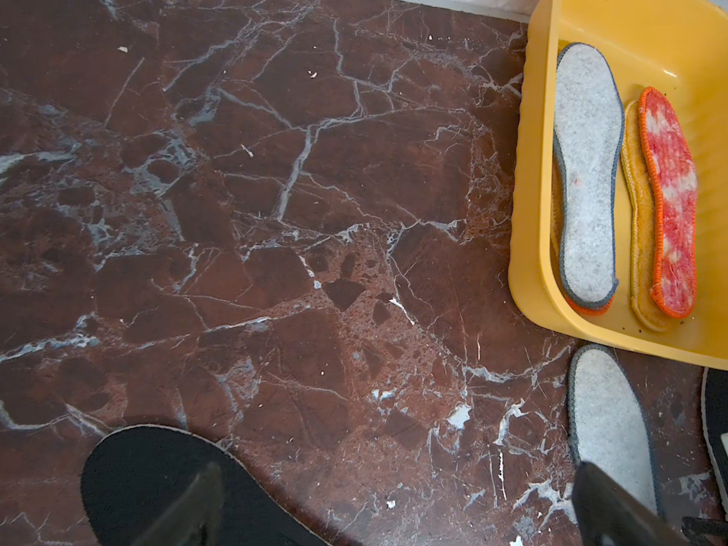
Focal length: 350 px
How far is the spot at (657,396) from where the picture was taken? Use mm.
303 millimeters from the camera.

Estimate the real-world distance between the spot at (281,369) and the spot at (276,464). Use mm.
About 59 millimeters.

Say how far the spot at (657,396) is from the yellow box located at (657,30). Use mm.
Roughly 363 millimeters in a straight line.

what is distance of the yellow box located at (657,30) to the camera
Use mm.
355 millimeters or so.

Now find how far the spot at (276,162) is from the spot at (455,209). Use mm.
Straight line: 155 millimeters.

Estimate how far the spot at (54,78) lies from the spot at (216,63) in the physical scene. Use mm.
Looks like 106 millimeters.

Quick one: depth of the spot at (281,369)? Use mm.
Maybe 254 millimeters.

